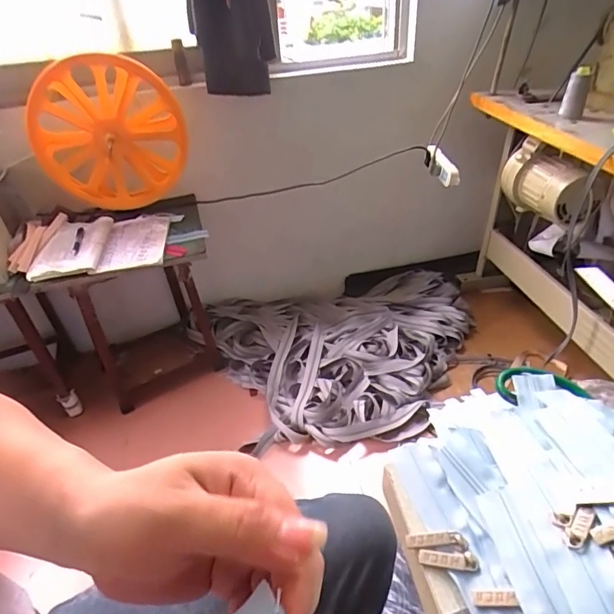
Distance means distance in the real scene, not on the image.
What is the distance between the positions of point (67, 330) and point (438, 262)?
1379mm

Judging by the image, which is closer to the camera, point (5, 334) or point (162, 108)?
point (162, 108)

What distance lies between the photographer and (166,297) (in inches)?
58.16

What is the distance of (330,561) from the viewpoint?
1.598ft

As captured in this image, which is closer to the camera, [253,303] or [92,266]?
[92,266]

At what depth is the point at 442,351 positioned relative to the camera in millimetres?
1433

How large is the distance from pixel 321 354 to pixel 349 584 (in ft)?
2.958

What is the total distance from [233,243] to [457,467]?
141.0cm

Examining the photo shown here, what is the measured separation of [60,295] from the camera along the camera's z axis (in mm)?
1313

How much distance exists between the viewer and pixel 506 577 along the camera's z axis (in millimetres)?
281

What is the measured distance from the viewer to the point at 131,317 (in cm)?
144.5

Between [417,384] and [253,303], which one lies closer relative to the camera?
[417,384]

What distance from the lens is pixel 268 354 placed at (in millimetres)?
1440

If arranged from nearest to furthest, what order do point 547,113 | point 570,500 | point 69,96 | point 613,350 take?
point 570,500, point 69,96, point 613,350, point 547,113

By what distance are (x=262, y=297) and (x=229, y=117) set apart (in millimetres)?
884

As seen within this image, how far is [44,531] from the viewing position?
0.232 metres

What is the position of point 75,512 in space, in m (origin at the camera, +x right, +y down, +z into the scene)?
(-0.112, 0.099, 0.215)

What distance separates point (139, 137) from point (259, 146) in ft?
1.031

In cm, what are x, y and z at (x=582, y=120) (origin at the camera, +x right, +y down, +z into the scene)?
(74.5, -50.5, 120.2)

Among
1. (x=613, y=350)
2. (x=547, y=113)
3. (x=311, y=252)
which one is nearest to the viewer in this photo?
(x=613, y=350)

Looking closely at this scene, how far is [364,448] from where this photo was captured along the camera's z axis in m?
1.237

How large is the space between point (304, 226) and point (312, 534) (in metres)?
1.370

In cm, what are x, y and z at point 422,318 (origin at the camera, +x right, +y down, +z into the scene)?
(39.3, 4.0, 151.5)
